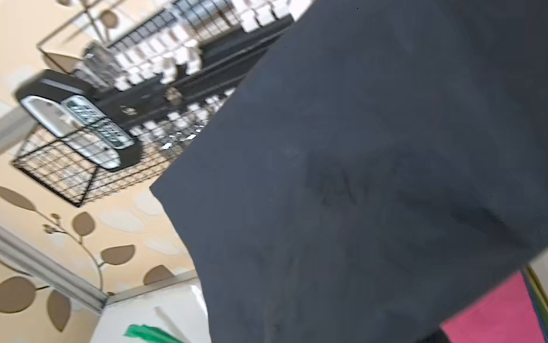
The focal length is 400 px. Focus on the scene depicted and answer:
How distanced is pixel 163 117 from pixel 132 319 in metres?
0.60

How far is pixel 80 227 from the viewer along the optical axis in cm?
81.6

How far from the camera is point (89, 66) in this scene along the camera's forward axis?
353mm

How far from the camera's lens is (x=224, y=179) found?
7.10 inches

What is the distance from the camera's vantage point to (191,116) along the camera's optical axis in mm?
392

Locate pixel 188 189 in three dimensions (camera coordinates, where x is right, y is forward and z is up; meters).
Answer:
(-0.041, 0.195, -0.008)

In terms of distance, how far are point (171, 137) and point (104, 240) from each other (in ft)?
1.67

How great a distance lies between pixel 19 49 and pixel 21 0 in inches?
2.82

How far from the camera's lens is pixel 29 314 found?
2.867 ft

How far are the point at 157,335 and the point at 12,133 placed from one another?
0.38 meters

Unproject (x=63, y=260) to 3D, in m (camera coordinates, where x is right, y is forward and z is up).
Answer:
(-0.466, 0.908, -0.187)

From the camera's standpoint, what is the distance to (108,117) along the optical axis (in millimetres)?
409

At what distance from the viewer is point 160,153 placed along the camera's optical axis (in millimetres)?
438

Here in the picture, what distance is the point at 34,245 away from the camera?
878 millimetres

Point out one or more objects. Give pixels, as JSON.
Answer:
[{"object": "dark napkin", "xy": [420, 136]}]
